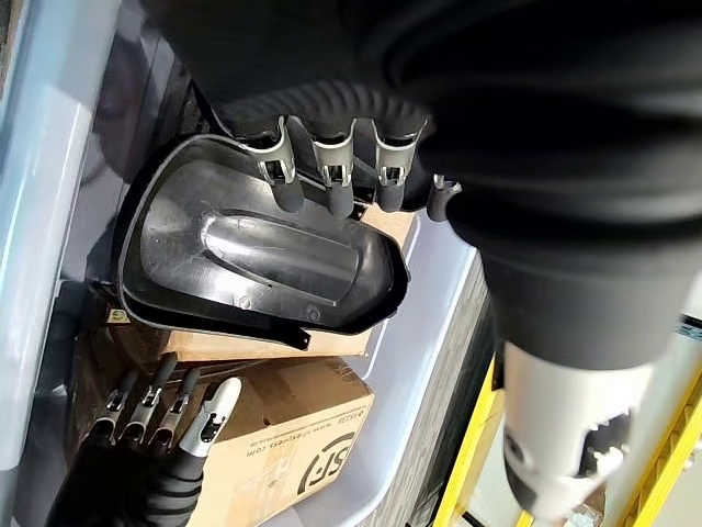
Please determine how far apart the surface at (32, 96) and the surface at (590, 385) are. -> 21.6 cm
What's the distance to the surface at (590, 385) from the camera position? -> 6.1 cm
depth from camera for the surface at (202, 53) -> 7.0 cm
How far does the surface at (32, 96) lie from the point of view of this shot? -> 14.1 cm
